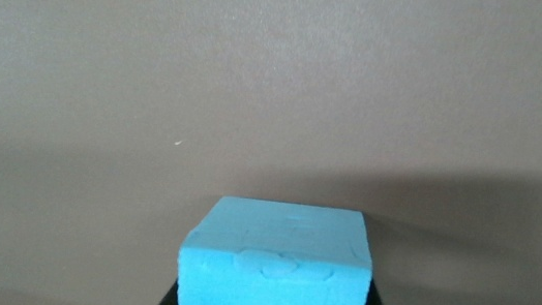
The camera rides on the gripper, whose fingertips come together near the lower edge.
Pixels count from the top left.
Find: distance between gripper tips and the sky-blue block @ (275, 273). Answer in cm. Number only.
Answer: 4.5
